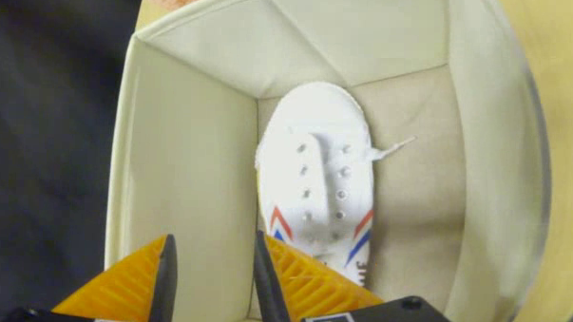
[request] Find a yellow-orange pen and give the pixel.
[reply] not in view
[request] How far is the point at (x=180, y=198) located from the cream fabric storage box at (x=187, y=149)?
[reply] about 39 mm
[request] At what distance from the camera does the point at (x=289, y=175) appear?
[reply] about 219 mm
